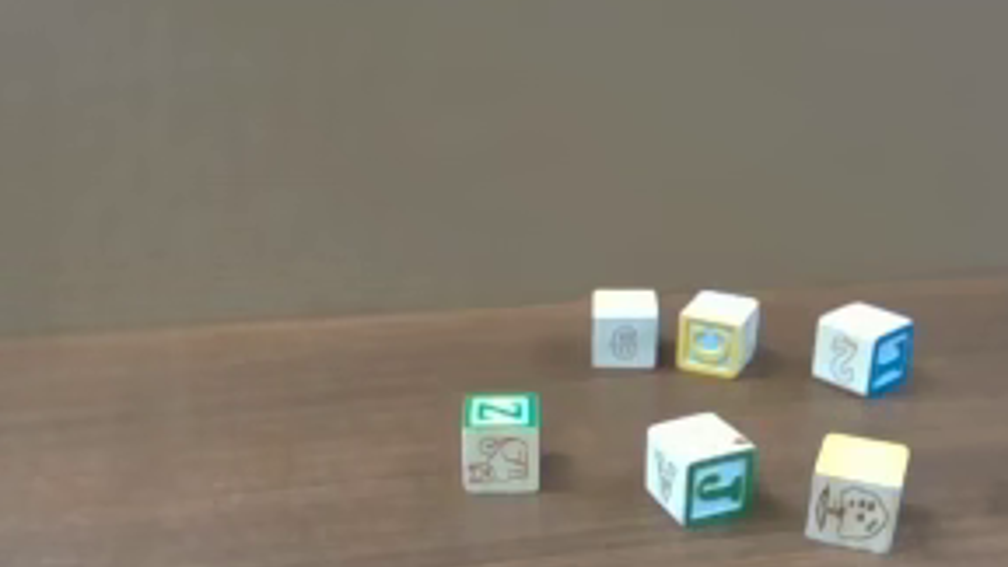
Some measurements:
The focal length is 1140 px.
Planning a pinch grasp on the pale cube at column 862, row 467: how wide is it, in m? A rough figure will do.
0.03 metres
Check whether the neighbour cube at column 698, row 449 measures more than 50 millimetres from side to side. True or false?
false
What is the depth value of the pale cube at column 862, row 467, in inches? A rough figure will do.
16 inches
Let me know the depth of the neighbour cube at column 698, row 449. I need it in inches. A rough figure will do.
17 inches
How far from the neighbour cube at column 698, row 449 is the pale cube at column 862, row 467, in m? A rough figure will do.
0.06 metres
